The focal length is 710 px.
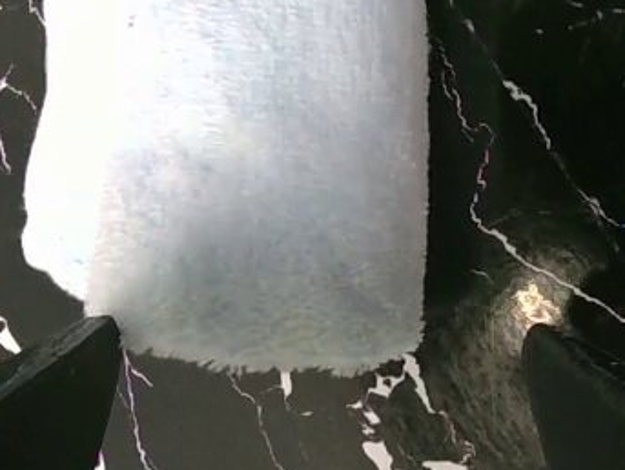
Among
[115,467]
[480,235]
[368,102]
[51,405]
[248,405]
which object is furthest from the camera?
[115,467]

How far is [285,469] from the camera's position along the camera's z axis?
8.50 inches

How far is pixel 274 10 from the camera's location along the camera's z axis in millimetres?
145

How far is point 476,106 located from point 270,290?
6.9 centimetres

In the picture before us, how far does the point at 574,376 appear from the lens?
0.398 ft

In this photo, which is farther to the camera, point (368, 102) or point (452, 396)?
point (452, 396)

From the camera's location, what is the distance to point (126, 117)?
15.7cm

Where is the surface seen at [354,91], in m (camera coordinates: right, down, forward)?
(0.009, -0.029, 0.145)

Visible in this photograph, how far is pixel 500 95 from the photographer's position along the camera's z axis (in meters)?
0.169

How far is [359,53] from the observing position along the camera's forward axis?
0.474ft

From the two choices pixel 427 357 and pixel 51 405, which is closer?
pixel 51 405

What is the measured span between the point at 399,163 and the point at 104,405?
7.7 cm

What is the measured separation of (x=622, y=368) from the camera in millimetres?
115

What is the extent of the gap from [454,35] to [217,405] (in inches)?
5.24

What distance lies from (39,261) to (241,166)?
4.44 inches

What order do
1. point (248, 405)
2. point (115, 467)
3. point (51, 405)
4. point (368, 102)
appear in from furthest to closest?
point (115, 467), point (248, 405), point (368, 102), point (51, 405)

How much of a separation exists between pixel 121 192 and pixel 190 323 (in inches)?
1.28

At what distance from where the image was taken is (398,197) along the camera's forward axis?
148mm

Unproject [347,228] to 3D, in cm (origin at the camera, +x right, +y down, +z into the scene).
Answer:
(0.7, -0.1, 14.6)

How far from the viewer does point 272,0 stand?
14.5 centimetres

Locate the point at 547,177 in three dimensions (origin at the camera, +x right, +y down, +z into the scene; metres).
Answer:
(0.055, -0.013, 0.165)

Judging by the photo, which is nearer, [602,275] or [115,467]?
[602,275]

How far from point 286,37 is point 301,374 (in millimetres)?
103
